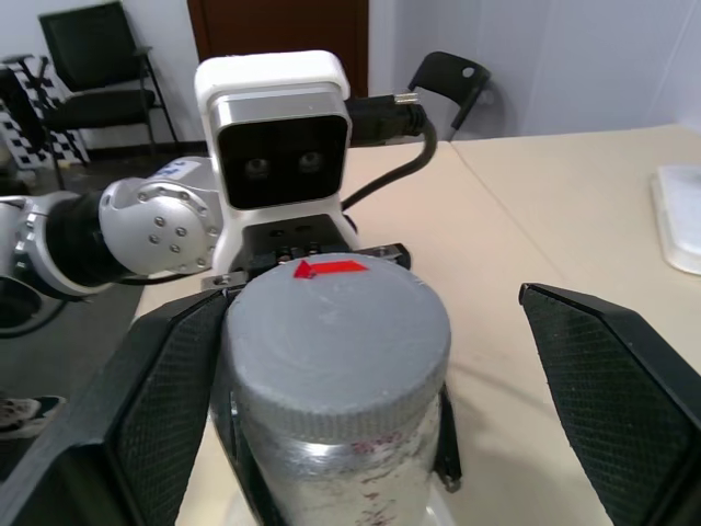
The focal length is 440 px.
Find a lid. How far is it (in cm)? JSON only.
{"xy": [340, 353], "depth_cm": 8.1}
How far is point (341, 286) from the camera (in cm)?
9.7
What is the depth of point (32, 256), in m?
0.239
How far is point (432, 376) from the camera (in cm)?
7.9
